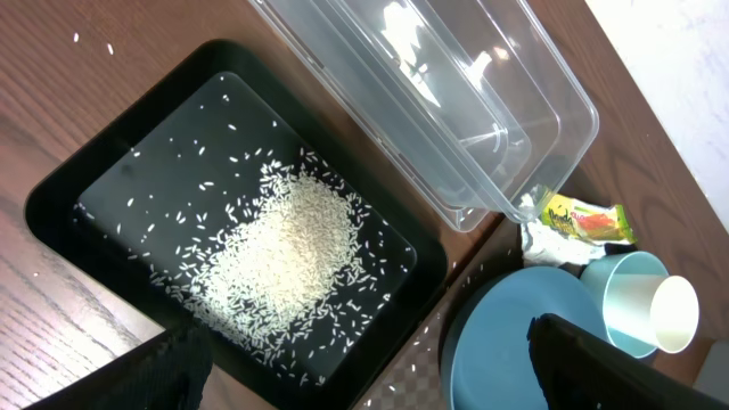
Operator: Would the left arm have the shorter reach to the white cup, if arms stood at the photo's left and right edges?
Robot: no
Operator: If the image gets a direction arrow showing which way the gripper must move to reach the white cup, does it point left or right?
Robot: right
